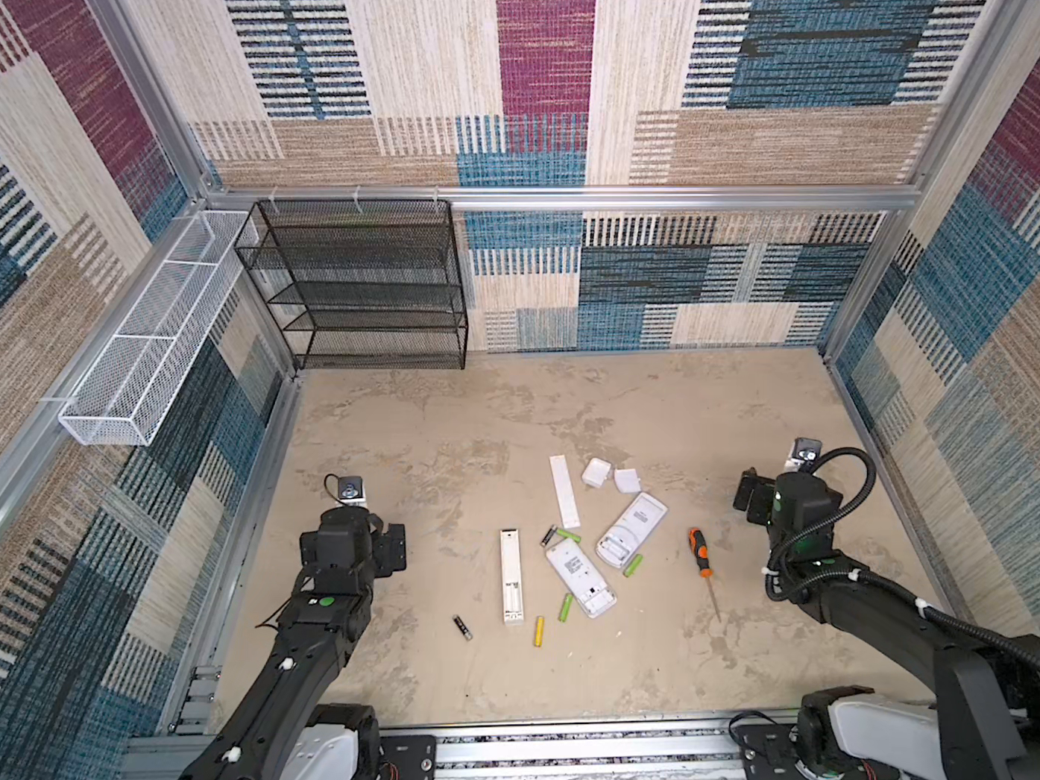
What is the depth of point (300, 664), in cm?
53.5
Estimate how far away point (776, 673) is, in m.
0.824
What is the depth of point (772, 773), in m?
0.737
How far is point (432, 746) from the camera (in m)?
0.757
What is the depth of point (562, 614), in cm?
87.6
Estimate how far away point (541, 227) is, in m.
1.050
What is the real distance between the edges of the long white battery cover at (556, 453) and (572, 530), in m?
0.154
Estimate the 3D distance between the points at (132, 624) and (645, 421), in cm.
89.3
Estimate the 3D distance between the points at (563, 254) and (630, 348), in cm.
29.3
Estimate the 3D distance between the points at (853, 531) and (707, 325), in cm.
50.9
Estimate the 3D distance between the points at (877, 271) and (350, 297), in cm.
105.4
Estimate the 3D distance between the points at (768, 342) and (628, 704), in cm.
84.6
